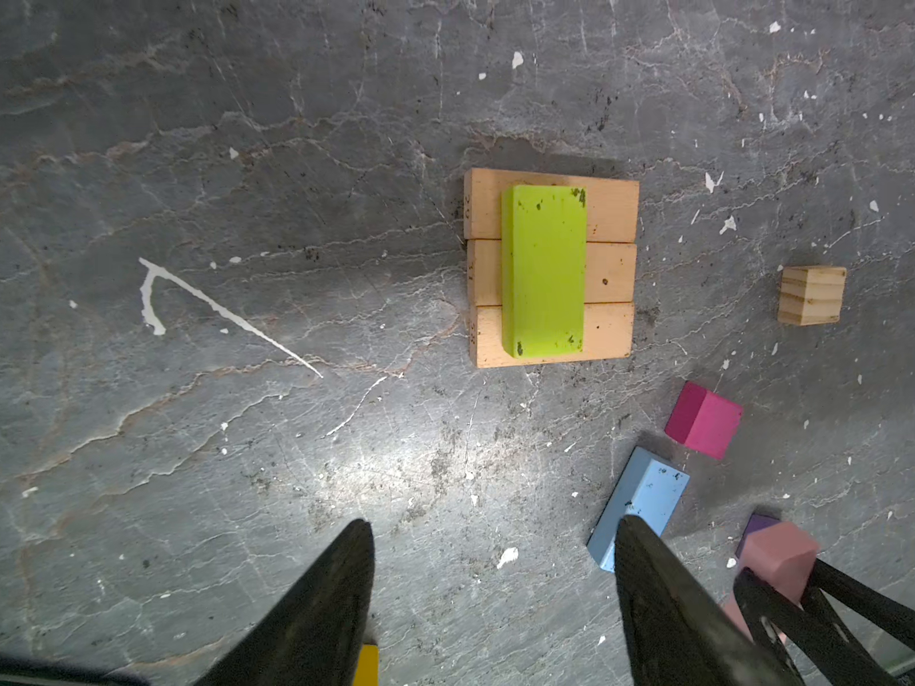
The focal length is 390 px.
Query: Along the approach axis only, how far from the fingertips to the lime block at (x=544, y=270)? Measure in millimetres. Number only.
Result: 78
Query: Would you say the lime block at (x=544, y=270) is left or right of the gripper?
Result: right
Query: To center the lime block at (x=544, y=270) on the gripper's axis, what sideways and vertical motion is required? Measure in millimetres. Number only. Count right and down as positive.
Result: [20, -39]
